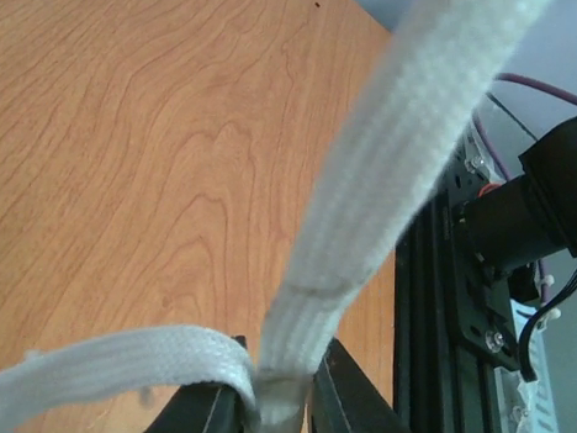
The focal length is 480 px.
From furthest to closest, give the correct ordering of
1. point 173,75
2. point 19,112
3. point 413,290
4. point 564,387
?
point 564,387
point 413,290
point 173,75
point 19,112

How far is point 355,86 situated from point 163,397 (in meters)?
0.309

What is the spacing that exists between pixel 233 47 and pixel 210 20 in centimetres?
2.4

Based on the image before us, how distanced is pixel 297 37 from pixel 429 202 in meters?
0.172

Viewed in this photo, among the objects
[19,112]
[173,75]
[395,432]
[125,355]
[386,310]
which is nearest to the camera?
[395,432]

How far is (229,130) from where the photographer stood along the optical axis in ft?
0.941

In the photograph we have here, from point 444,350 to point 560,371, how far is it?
161 millimetres

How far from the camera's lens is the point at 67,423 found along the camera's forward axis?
165 millimetres

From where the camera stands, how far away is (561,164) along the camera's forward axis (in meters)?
0.314

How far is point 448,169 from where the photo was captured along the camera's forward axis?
430 mm

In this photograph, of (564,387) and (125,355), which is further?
(564,387)

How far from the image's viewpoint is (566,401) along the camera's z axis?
0.392 metres

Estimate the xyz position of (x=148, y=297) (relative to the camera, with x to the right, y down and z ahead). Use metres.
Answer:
(-0.060, 0.035, 0.205)

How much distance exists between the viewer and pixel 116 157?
0.744 feet

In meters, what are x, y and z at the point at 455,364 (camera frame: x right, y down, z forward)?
(0.109, 0.096, 0.321)

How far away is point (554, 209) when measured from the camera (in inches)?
12.76

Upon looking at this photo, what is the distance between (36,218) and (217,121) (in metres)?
0.125

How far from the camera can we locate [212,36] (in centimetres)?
31.9

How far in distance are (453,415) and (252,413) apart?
25.5 cm

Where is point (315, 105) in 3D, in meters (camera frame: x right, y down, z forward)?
(0.020, -0.084, 0.361)

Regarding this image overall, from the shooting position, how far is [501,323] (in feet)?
1.160

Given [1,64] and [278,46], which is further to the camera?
[278,46]

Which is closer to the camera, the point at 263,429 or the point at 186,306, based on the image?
the point at 263,429
